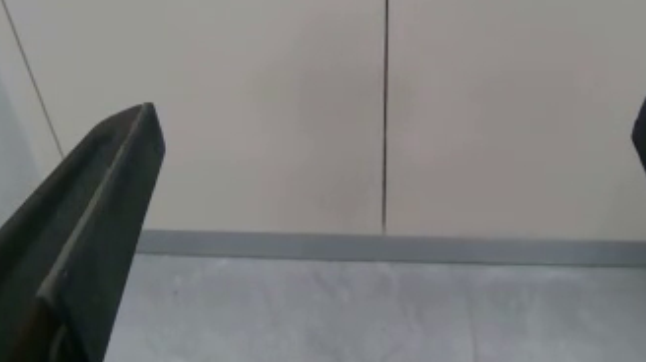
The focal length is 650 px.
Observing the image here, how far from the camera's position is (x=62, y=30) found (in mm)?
707

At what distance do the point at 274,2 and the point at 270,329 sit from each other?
1.556ft

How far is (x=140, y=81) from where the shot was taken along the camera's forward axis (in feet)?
2.43

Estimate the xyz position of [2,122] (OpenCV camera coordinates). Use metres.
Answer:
(-0.372, -0.068, 0.764)

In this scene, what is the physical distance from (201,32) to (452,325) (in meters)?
0.52

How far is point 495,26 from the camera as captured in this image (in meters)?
0.66

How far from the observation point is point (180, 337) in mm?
925

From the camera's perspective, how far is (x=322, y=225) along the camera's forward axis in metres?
0.88

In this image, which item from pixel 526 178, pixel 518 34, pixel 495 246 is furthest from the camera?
pixel 495 246

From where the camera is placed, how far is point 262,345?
911 millimetres

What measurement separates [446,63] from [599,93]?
0.18m

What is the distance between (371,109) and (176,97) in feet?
0.74

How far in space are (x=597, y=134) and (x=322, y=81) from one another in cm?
32.7

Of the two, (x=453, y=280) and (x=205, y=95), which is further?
(x=453, y=280)

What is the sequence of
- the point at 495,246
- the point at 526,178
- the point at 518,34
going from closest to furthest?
1. the point at 518,34
2. the point at 526,178
3. the point at 495,246

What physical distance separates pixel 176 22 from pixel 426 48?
268mm

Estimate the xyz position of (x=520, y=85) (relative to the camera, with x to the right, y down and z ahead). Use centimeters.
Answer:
(21.9, -10.6, 70.0)

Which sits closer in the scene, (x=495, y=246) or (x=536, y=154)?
(x=536, y=154)

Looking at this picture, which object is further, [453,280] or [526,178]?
[453,280]

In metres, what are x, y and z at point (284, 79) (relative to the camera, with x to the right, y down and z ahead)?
(-0.043, -0.115, 0.726)

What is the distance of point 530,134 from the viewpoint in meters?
0.75

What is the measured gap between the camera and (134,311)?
0.95 m

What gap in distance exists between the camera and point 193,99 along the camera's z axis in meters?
0.75
